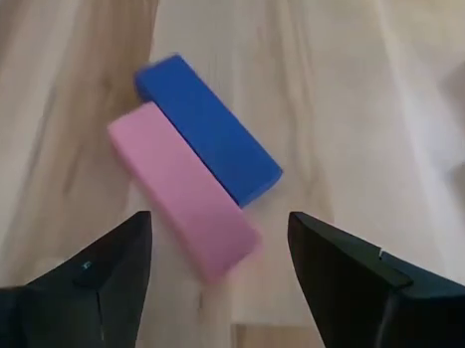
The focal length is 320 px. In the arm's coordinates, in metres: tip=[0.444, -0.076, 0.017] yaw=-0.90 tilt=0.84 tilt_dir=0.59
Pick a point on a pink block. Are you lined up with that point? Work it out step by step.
Pink block: at (182, 206)
Where the gripper would land if lowered straight down: (225, 232)
Gap right in the image ≈ -0.016 m
Gap up in the image ≈ 0.009 m
Image right, in the arm's axes = (cos(yaw), sin(yaw)) = (cos(-0.90), sin(-0.90)) = (0.622, -0.783)
Image up, in the arm's axes = (-sin(yaw), cos(yaw)) = (0.783, 0.622)
Move = gap right · image right + gap up · image up = -0.016 · (0.622, -0.783) + 0.009 · (0.783, 0.622) = (-0.003, 0.018) m
Goal = tip + move = (0.444, -0.076) + (-0.003, 0.018) = (0.441, -0.058) m
Length of the move = √((-0.003)² + 0.018²) = 0.018 m
Lined up (within 0.02 m)? 0.018 < 0.02, so yes
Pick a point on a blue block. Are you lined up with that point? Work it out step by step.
Blue block: at (209, 144)
Where the gripper would land if lowered straight down: (225, 232)
Gap right in the image ≈ -0.006 m
Gap up in the image ≈ 0.036 m
Image right, in the arm's axes = (cos(yaw), sin(yaw)) = (cos(-0.90), sin(-0.90)) = (0.622, -0.783)
Image up, in the arm's axes = (-sin(yaw), cos(yaw)) = (0.783, 0.622)
Move = gap right · image right + gap up · image up = -0.006 · (0.622, -0.783) + 0.036 · (0.783, 0.622) = (0.024, 0.027) m
Goal = tip + move = (0.444, -0.076) + (0.024, 0.027) = (0.468, -0.049) m
Length of the move = √(0.024² + 0.027²) = 0.036 m
Lined up (within 0.02 m)? 0.036 ≥ 0.02, so no
